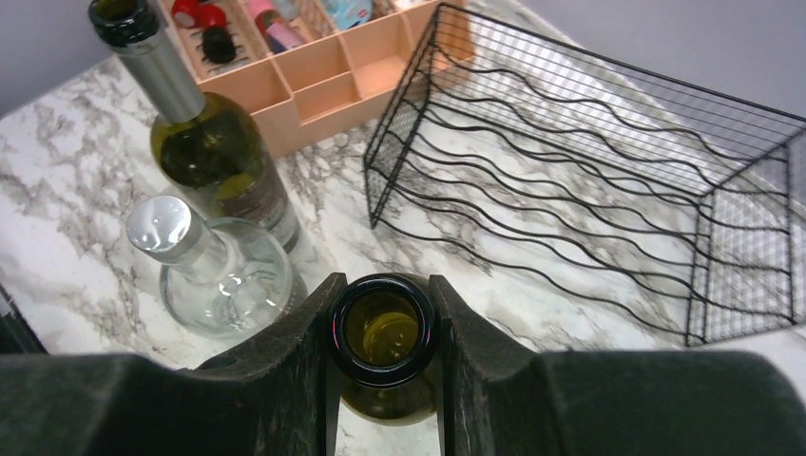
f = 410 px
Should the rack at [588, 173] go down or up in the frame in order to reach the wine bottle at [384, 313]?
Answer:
Down.
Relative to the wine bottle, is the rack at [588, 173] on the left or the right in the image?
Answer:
Right.
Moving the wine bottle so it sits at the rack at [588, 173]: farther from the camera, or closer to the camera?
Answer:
Farther.
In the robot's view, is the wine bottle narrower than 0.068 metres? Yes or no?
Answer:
Yes.
